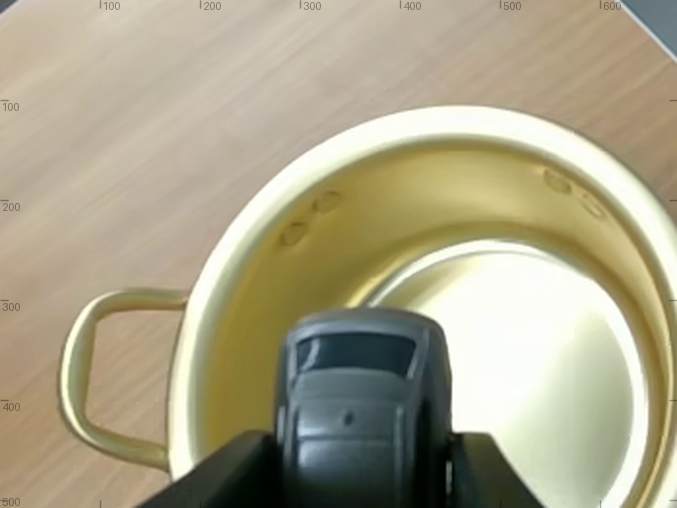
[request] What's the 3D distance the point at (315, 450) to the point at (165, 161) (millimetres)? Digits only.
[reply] 280
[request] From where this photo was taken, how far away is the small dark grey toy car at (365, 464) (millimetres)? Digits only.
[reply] 101
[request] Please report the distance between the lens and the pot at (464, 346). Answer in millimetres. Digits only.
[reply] 259
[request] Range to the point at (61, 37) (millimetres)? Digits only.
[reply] 427
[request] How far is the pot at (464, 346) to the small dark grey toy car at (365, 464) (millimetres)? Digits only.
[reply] 164
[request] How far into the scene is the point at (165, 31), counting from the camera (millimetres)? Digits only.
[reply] 392
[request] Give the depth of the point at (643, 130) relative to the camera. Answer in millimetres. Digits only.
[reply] 261
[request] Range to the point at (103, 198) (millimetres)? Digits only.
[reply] 374
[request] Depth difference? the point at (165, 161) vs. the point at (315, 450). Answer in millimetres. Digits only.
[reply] 260
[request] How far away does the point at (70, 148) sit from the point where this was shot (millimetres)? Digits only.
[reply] 396
